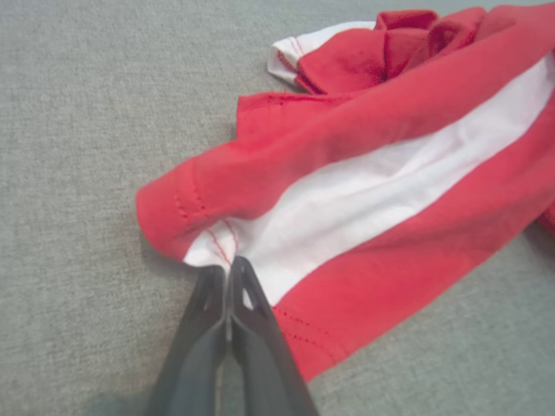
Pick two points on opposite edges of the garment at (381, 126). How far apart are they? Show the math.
Real size ≈ 12.9 cm
Endpoints: (288, 40), (505, 242)
Apparent size = √((505 − 288)² + (242 − 40)²) = 296 px
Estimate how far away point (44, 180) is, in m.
0.11
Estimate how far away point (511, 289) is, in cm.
14.3
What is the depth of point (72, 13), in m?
0.16
